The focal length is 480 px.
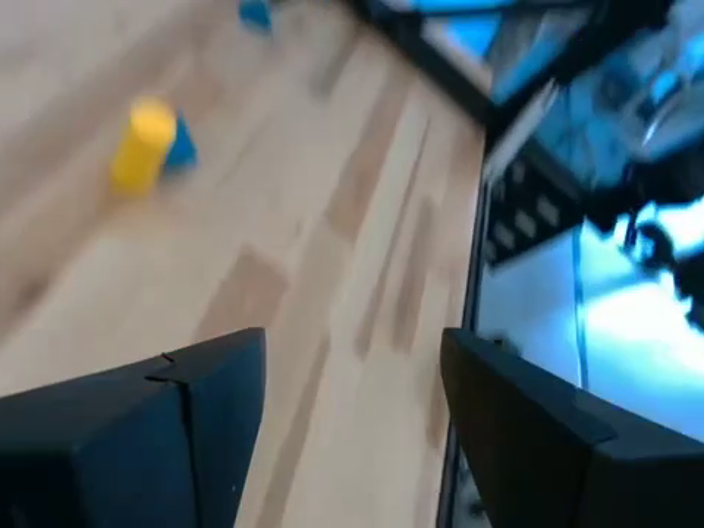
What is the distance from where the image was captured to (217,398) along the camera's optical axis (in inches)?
2.86

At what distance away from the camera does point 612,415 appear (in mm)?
68

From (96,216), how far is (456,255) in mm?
381

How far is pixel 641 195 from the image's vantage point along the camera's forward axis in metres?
0.770

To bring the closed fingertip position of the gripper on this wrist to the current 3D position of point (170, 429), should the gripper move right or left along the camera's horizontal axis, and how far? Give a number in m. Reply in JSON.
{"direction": "left", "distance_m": 0.023}

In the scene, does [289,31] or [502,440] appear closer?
[502,440]

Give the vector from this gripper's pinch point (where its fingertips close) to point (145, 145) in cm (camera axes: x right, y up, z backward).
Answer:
(-13.2, 9.6, -18.3)

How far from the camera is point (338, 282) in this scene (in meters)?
0.419

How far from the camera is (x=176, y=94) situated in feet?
1.300

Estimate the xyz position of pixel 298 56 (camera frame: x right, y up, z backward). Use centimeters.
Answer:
(-6.1, 23.3, -53.3)

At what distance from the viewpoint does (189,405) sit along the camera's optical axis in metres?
0.064

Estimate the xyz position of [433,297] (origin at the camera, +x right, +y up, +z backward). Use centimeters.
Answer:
(8.1, -3.4, -49.3)

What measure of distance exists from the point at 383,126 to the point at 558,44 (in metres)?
0.276

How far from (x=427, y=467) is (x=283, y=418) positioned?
13.8 centimetres

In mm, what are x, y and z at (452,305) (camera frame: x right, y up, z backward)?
(103, -44, -506)

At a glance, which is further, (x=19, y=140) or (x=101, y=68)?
(x=101, y=68)

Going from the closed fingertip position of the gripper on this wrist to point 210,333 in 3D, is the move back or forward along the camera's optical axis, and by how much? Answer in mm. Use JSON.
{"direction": "forward", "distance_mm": 213}

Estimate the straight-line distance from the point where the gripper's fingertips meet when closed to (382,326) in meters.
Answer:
0.322

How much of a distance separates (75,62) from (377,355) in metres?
0.336

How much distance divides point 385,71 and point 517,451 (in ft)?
2.076

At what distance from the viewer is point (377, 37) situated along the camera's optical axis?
26.37 inches

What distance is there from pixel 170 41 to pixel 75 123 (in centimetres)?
14.3

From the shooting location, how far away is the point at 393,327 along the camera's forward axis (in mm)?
437

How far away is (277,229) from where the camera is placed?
0.402m

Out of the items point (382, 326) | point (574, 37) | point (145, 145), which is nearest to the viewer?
point (145, 145)

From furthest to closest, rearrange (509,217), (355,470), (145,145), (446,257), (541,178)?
(509,217) > (541,178) > (446,257) > (355,470) > (145,145)

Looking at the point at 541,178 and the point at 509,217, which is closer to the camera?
the point at 541,178
